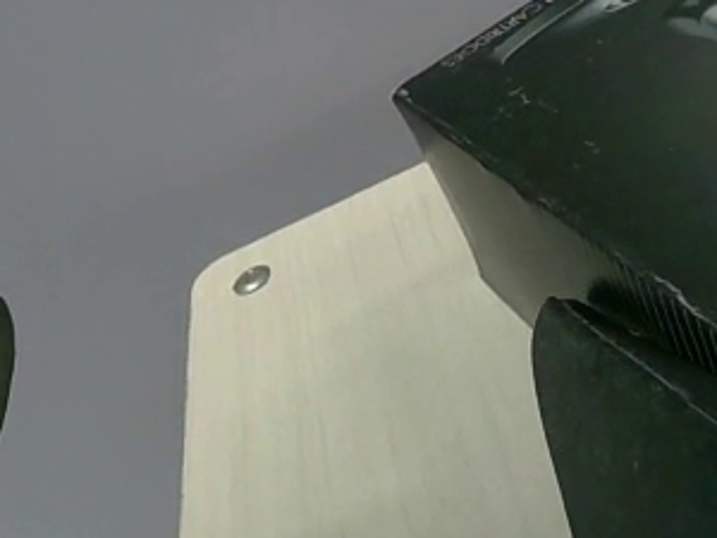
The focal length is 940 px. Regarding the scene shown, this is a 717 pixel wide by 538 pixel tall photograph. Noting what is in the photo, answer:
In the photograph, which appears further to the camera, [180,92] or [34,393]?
[34,393]

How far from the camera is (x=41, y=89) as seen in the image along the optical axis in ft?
0.880

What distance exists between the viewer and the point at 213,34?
0.266 meters

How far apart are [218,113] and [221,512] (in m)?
0.126

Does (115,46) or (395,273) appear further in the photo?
(115,46)

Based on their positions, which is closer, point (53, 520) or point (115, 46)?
point (115, 46)

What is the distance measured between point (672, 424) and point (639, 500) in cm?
1.4

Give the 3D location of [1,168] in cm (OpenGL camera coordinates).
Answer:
(-11.1, 3.1, -28.1)

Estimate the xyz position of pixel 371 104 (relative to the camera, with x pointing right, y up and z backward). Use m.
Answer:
(0.004, 0.050, -0.285)

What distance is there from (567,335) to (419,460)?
0.066m

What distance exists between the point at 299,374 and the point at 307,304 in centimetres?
2.5

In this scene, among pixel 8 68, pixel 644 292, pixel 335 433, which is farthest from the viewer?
pixel 8 68

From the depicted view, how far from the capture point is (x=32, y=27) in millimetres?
258

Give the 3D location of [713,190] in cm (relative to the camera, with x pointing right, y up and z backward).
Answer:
(4.7, 1.1, -13.0)

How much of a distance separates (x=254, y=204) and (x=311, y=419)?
105 mm

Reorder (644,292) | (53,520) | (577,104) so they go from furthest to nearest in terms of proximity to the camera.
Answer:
(53,520)
(577,104)
(644,292)

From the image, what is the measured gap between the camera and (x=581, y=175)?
14.5 centimetres

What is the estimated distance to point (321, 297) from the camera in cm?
24.5

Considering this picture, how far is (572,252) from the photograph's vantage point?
14.5 cm

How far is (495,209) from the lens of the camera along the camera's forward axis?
0.172m

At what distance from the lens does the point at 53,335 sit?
0.319 m

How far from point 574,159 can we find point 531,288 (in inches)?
1.56

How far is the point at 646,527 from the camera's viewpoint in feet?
0.354
